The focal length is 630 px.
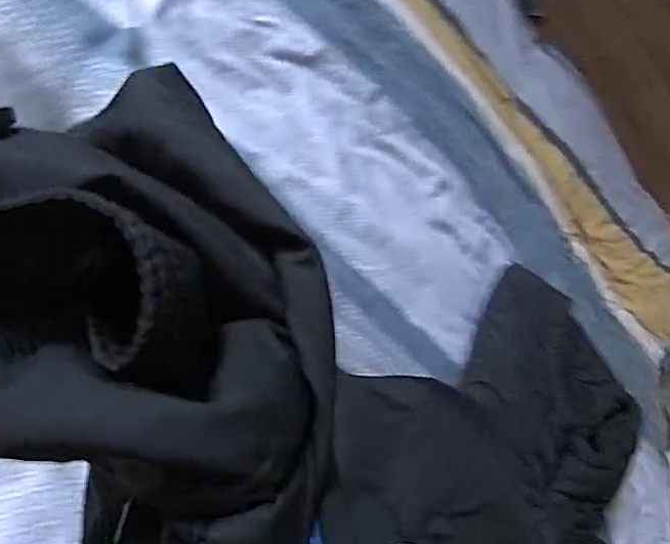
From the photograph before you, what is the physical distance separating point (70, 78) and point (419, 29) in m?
0.81

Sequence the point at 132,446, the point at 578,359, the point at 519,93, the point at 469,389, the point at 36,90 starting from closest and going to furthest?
the point at 132,446
the point at 36,90
the point at 469,389
the point at 578,359
the point at 519,93

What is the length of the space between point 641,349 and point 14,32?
4.564 ft

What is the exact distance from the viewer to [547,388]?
575 millimetres

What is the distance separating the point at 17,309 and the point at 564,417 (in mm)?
580

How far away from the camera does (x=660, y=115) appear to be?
4.968 feet

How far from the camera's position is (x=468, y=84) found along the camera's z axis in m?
1.12

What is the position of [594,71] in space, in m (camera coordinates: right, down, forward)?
(0.684, -0.515, 1.489)

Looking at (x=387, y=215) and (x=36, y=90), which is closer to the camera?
(x=36, y=90)

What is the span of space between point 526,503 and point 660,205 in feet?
4.72

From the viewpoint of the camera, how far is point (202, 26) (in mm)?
557

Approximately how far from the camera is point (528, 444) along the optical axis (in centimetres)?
55.3

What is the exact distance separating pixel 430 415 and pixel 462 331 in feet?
0.76

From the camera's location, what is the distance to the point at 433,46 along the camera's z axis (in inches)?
42.34

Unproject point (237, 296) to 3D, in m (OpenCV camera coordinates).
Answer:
(-0.014, 0.004, 0.090)

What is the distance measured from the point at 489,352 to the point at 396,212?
0.593 ft

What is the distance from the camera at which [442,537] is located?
403 mm

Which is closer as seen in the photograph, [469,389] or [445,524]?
[445,524]

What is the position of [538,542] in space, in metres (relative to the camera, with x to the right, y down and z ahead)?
(0.187, 0.238, 0.508)

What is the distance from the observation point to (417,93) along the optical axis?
0.90m

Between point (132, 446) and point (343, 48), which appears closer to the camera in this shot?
point (132, 446)

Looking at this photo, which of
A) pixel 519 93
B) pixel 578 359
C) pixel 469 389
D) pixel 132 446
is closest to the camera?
pixel 132 446

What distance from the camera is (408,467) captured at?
15.71 inches
